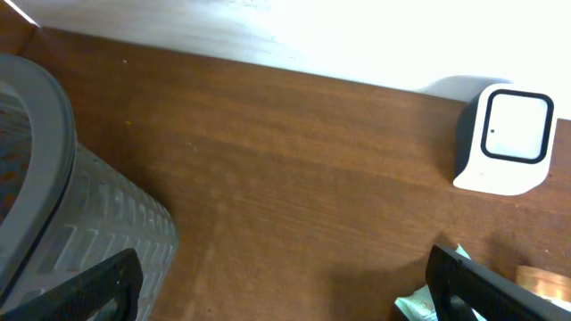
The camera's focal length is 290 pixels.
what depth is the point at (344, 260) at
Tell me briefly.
I'd estimate 380 millimeters.

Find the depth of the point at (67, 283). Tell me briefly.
Close to 69 millimeters.

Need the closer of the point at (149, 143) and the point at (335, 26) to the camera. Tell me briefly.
The closer one is the point at (335, 26).

